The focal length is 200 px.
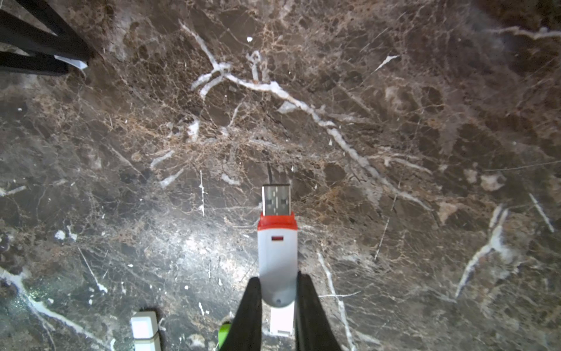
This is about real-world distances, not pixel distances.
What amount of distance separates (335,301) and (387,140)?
0.122 metres

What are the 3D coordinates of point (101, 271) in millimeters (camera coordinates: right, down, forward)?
(-153, 78, 169)

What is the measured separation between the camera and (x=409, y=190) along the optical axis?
0.477 feet

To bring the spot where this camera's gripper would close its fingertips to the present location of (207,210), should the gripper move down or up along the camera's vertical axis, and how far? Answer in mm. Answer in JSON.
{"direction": "up", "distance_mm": 23}

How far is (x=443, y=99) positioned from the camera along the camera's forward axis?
140mm

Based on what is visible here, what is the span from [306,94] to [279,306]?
0.128 meters

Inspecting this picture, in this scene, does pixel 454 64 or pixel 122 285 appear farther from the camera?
pixel 122 285

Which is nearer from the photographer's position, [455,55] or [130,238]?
[455,55]

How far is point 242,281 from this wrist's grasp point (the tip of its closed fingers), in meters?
0.077

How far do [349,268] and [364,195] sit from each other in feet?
0.178

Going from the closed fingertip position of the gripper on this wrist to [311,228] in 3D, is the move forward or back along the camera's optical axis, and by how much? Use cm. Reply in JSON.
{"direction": "forward", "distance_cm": 5.8}

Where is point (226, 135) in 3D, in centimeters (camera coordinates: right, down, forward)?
(-4.1, -2.8, 15.4)

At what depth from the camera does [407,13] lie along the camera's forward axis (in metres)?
0.139

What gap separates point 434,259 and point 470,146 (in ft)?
0.265

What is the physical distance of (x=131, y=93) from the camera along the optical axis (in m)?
0.158

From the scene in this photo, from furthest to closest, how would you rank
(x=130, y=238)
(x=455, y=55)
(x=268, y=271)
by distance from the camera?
(x=130, y=238) > (x=455, y=55) > (x=268, y=271)

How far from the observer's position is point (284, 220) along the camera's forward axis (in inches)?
3.35

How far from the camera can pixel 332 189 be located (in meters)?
0.150

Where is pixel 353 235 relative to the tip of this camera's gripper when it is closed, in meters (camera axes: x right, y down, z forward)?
(0.057, -0.007, 0.055)

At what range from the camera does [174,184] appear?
15.9 centimetres

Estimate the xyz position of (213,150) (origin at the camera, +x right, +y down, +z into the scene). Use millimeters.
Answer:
(-52, -18, 155)

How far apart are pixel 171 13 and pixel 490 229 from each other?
11.16 inches

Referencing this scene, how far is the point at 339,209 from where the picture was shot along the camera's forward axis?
0.493 feet

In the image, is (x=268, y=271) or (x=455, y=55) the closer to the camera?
(x=268, y=271)

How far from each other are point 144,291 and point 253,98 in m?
0.176

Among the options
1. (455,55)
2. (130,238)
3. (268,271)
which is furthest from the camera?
(130,238)

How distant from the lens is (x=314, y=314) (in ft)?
0.224
